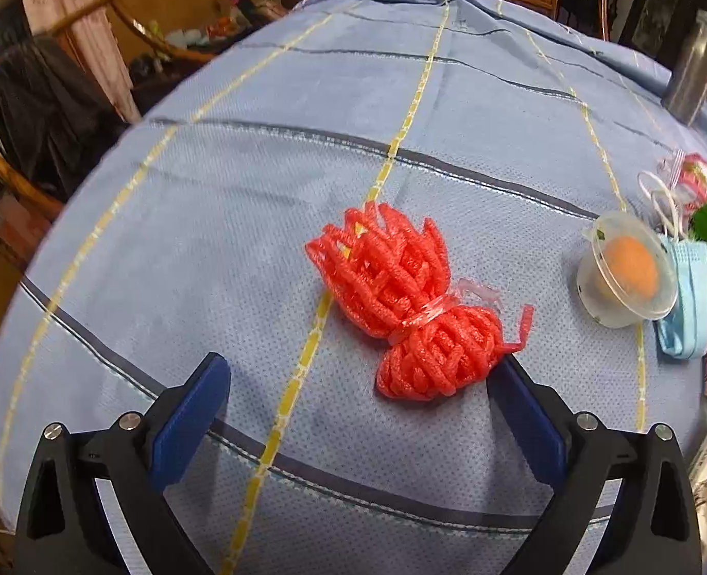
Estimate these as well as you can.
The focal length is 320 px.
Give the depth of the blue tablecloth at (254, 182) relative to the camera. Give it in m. ~0.161 metres
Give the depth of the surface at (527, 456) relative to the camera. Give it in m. ~0.073 metres
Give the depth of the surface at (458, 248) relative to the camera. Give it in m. ~0.138 metres
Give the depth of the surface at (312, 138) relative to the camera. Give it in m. ~0.178 metres
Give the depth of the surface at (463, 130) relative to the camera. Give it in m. ~0.182 metres
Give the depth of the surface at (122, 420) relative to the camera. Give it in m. ~0.065 metres
